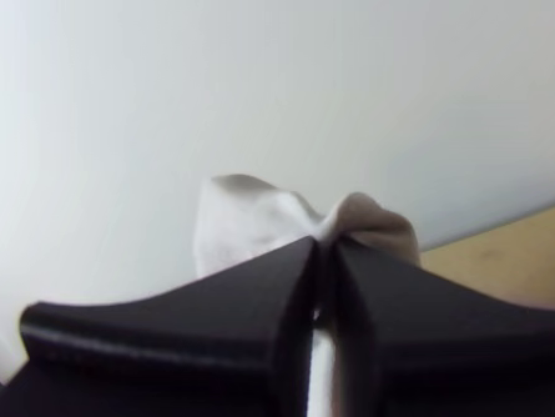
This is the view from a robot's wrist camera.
As for the surface at 140,286 and the surface at 474,85, the farther away is the surface at 140,286.
The surface at 480,240 lies at roughly 19 in from the camera.
Looking at the surface at 518,207 and the surface at 324,38, the camera sits closer to the surface at 324,38.
As far as I can tell, the surface at 404,35 is 16 in from the camera.
